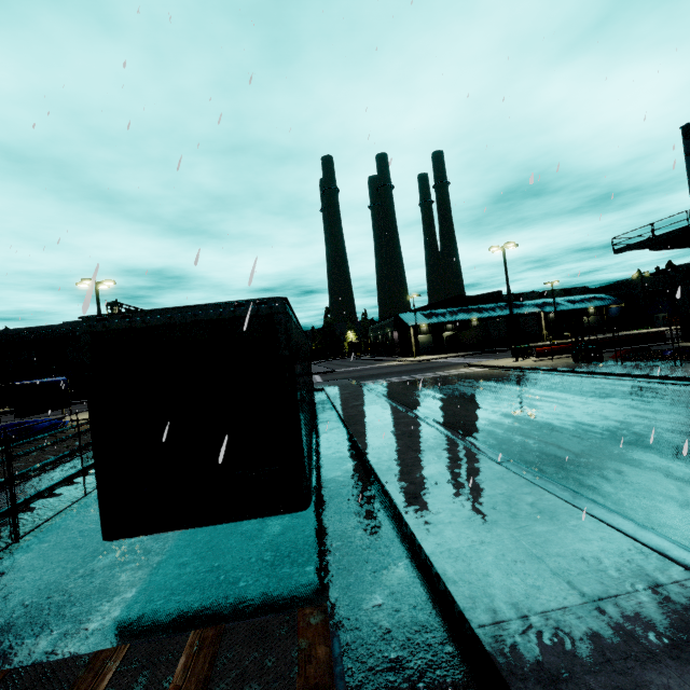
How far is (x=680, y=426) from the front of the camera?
910 cm

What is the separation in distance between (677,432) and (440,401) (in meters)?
8.82

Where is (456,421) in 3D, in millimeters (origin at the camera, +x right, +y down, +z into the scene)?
(4033, 2747, 12469)

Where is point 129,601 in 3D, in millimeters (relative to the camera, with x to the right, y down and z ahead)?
(-3103, 3694, 4977)

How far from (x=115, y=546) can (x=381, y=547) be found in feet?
16.8

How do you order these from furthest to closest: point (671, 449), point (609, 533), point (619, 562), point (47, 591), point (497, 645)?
1. point (671, 449)
2. point (47, 591)
3. point (609, 533)
4. point (619, 562)
5. point (497, 645)

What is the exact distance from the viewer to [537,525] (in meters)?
4.87

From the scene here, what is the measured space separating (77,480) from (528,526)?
11.1 meters

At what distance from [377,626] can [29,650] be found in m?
4.32

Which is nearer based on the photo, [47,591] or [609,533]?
[609,533]

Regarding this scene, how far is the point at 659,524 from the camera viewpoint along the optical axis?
5.00 meters

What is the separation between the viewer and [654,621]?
314 cm

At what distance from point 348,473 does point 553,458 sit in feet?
16.0

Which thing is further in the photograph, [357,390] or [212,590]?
[357,390]

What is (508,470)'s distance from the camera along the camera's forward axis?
6887mm

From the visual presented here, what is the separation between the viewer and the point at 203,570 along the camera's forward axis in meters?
5.50

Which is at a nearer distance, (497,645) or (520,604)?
(497,645)

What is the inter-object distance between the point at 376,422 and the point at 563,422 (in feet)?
19.5

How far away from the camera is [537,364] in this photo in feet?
82.7

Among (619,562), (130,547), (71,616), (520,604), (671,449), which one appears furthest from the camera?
(671,449)

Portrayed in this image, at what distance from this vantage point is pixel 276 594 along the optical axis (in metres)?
4.76

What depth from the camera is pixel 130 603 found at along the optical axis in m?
4.93

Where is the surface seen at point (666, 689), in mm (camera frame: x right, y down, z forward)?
(2390, 2558, 2562)
